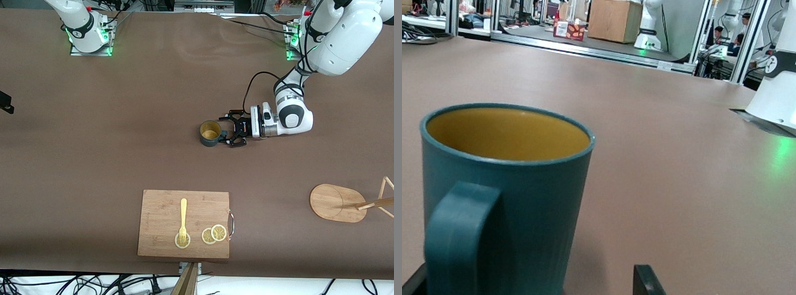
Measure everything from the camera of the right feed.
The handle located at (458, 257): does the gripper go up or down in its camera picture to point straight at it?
Up
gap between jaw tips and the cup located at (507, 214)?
4.9 centimetres
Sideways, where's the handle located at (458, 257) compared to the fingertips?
Left by 2.2 centimetres
